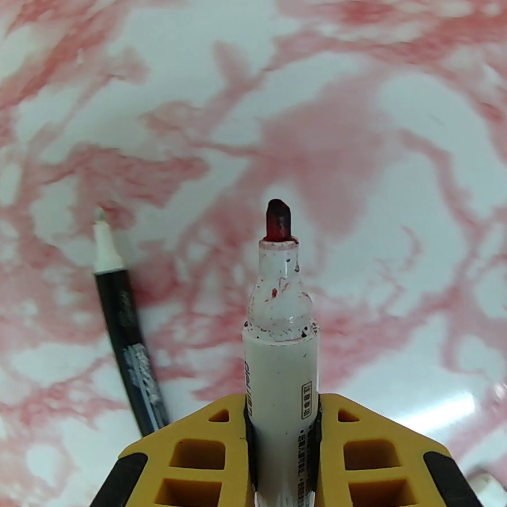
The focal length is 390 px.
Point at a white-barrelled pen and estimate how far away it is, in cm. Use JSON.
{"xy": [280, 361], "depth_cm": 6.6}
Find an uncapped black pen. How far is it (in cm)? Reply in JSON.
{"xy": [125, 327], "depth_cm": 13.9}
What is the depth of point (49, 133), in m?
0.15
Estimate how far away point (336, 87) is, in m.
0.16
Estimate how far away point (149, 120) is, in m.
0.15
